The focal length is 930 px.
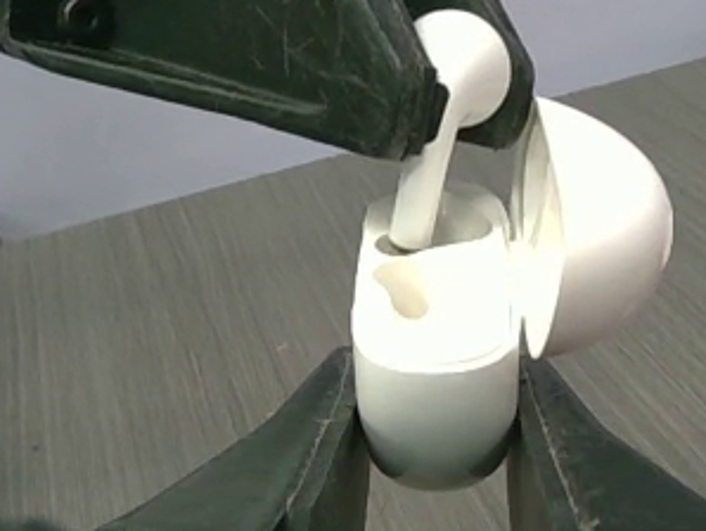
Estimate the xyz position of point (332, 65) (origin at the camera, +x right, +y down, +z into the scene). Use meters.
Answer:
(-0.002, -0.027, 0.124)

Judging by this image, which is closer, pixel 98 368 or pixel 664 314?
pixel 664 314

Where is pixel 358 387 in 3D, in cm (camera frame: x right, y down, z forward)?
(0.1, 1.5, 11.3)

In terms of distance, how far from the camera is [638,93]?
749 millimetres

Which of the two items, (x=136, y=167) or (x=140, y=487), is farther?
(x=136, y=167)

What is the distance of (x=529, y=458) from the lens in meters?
0.10

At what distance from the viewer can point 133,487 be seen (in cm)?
47.1

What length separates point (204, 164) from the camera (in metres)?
0.78

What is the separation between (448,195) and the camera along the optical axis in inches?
5.13

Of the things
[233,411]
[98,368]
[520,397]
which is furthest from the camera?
[98,368]

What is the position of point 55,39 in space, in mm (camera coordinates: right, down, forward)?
(-48, -37, 158)

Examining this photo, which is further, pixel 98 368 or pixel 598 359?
pixel 98 368

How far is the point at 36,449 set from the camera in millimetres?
508

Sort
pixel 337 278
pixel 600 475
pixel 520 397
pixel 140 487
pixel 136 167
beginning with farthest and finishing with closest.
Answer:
1. pixel 136 167
2. pixel 337 278
3. pixel 140 487
4. pixel 520 397
5. pixel 600 475

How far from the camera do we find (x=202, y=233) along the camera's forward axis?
26.36 inches

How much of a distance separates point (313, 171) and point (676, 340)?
0.33m

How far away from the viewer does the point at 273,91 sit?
13.3 cm

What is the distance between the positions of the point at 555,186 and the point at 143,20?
77 mm

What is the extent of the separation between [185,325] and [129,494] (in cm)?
13.4

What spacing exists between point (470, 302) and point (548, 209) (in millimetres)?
15

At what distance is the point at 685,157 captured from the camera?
25.59 inches

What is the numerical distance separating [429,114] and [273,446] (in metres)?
0.05

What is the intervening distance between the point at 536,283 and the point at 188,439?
40.8cm
